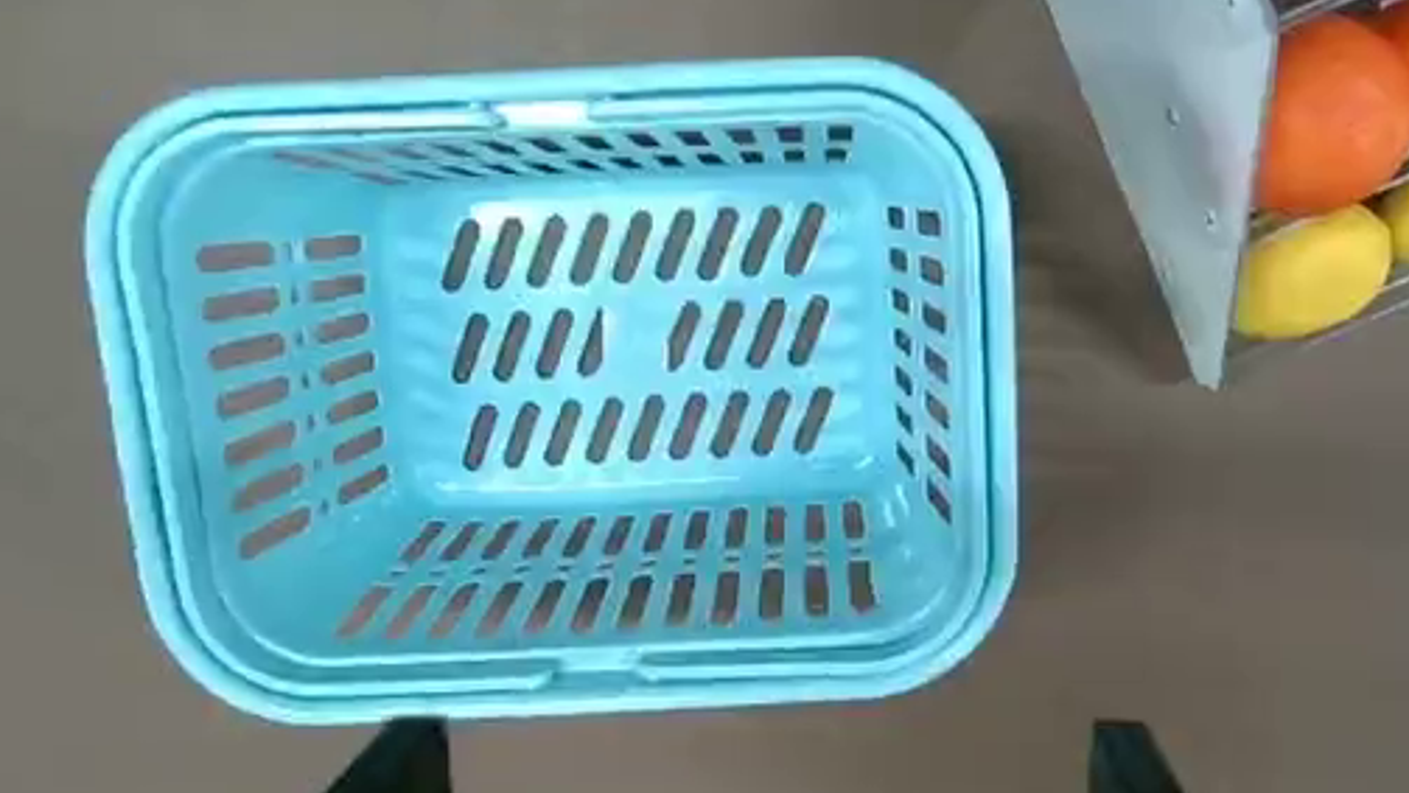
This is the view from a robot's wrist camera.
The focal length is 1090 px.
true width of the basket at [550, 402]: 12.7 inches
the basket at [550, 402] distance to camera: 22.4 inches
